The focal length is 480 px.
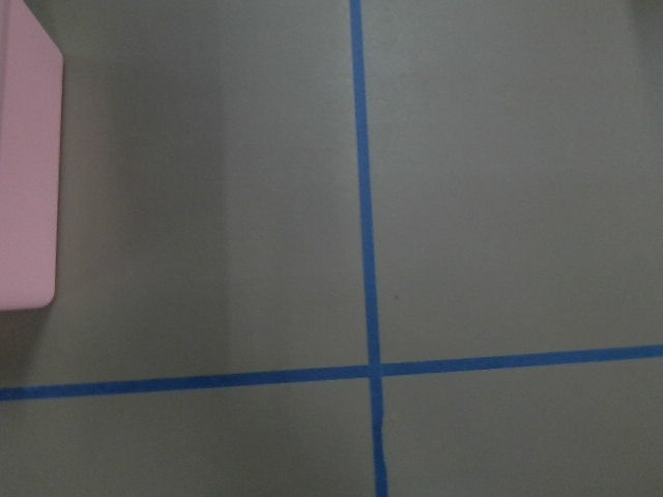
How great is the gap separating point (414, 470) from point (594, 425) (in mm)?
148

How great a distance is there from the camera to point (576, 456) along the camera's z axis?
37.5cm

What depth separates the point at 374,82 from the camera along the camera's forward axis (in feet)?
1.376

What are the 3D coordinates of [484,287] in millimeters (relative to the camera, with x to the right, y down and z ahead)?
(125, 33, 394)

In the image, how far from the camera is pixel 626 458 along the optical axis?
37.6cm

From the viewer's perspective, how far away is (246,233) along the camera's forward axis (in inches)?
15.53

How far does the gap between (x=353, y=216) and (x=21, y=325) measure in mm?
278

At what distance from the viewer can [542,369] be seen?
38.5cm

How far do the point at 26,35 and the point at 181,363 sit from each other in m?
0.270

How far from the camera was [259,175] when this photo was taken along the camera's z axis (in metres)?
0.403

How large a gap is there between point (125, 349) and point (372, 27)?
13.56 inches

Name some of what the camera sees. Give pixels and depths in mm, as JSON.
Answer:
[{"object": "blue tape lines", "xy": [373, 367], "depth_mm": 381}]

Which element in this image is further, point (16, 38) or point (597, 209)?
point (597, 209)

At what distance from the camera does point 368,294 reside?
0.390 meters

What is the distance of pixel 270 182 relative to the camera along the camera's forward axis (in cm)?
40.2

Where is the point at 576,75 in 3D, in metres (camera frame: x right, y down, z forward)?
(0.218, -0.154, 0.427)

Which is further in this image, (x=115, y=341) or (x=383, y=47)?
(x=383, y=47)

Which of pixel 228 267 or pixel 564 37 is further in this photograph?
pixel 564 37
